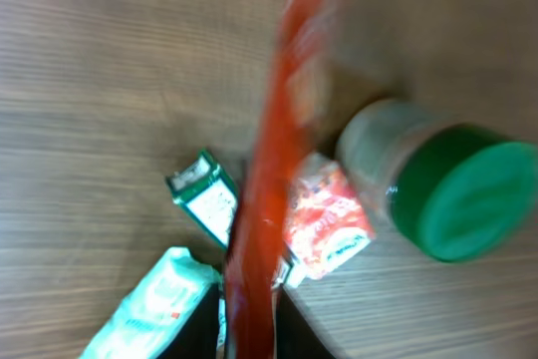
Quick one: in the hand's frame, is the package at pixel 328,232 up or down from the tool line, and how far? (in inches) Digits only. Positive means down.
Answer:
+1.7
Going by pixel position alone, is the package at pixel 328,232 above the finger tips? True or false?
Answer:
True.
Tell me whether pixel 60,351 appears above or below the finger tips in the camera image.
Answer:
Below.
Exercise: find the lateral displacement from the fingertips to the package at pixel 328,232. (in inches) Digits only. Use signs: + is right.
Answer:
+2.0
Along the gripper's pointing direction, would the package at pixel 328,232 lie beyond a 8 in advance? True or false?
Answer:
False.
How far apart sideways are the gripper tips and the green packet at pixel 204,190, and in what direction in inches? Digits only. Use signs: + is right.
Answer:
-0.9
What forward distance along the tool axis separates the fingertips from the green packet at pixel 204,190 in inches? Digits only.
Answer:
3.0
